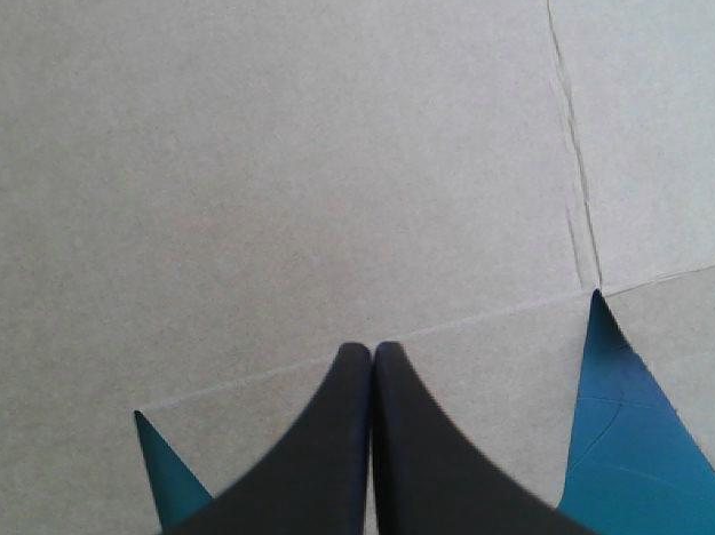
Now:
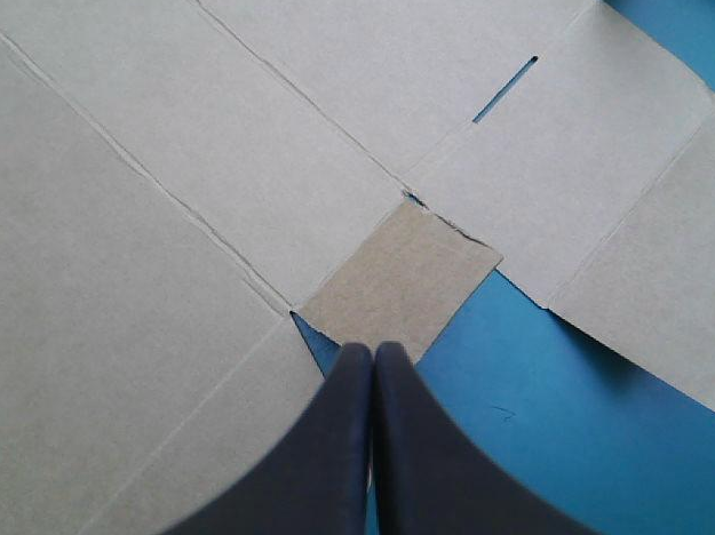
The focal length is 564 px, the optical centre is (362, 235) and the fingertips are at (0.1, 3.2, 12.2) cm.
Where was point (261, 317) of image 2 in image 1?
[557, 273]
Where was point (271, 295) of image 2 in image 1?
[586, 253]
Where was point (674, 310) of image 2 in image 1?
out of view
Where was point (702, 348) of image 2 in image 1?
out of view
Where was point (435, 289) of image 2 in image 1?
out of view
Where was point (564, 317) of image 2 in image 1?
out of view
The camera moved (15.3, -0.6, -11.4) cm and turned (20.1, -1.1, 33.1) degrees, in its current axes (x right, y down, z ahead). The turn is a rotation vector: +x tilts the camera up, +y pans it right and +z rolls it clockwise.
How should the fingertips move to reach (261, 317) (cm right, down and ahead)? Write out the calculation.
Same point in image 1: (557, 273)
Lens distortion: small
Corrected for the turn = (557, 273) rotated by (-20.1, 1.1, -33.1) degrees = (625, 346)
Shift in x = 625 − 261 = 364 px
Pixels from centre = 625 − 362 = 263 px
Depth = (focal length × move right − pixels from centre × move ahead) / shift = (564 × 15.3 − 263 × (-11.4)) / 364 = (8629.2 − (-2998.2)) / 364 = 11627.4 / 364 = 31.9 cm
Right of the camera = (x − centre x) × depth / focal length = (261 − 362) × 31.9 / 564 = -5.7 cm
Down from the camera = (y − centre y) × depth / focal length = (317 − 235) × 31.9 / 564 = 4.6 cm
Offset = (right, down, depth) − fingertips = (-5.7, 4.6, 31.9) − (0.1, 3.2, 12.2) = (-5.8, 1.4, 19.7) cm
Would the fingertips close on that exact spot? no
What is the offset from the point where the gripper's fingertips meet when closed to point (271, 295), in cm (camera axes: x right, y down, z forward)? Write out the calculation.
Same point in image 1: (586, 253)
Lens distortion: small
Corrected for the turn = (586, 253) rotated by (-20.1, 1.1, -33.1) degrees = (635, 312)
Shift in x = 635 − 271 = 364 px
Pixels from centre = 635 − 362 = 273 px
Depth = (focal length × move right − pixels from centre × move ahead) / shift = (564 × 15.3 − 273 × (-11.4)) / 364 = (8629.2 − (-3112.2)) / 364 = 11741.4 / 364 = 32.3 cm
Right of the camera = (x − centre x) × depth / focal length = (271 − 362) × 32.3 / 564 = -5.2 cm
Down from the camera = (y − centre y) × depth / focal length = (295 − 235) × 32.3 / 564 = 3.4 cm
Offset = (right, down, depth) − fingertips = (-5.2, 3.4, 32.3) − (0.1, 3.2, 12.2) = (-5.3, 0.2, 20.1) cm
Would the fingertips close on that exact spot? no
